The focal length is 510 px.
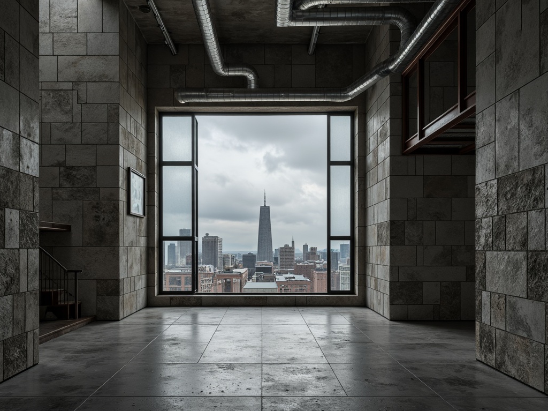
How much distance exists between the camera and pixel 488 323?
496 centimetres

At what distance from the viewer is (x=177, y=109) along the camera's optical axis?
1072 centimetres

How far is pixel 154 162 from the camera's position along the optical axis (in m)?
10.4

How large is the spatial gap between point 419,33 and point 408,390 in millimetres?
4627

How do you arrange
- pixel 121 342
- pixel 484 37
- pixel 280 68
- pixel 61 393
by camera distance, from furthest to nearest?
pixel 280 68 → pixel 121 342 → pixel 484 37 → pixel 61 393

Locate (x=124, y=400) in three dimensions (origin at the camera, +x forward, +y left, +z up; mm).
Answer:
(3884, 1154, -1498)

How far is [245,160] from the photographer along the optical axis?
11401mm

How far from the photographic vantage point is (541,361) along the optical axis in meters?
4.07

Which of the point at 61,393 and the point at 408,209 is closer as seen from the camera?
the point at 61,393

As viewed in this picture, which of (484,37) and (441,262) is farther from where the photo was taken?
(441,262)

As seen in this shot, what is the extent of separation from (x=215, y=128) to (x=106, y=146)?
3392 mm

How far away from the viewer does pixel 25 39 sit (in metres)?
4.92

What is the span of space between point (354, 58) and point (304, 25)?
3.02m

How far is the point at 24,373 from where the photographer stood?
4720 millimetres

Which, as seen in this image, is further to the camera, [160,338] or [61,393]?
[160,338]

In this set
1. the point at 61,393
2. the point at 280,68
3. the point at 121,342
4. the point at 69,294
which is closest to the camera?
the point at 61,393

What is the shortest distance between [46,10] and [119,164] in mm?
2938

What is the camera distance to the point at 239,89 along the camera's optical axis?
10.00 metres

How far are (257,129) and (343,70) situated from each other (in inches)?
89.1

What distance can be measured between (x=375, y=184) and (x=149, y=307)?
5.04 meters

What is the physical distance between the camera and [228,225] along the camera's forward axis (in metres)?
11.3

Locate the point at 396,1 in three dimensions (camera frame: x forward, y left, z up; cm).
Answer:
(702, -170, 283)

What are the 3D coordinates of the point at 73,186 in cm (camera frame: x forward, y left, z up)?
(816, 329, 31)
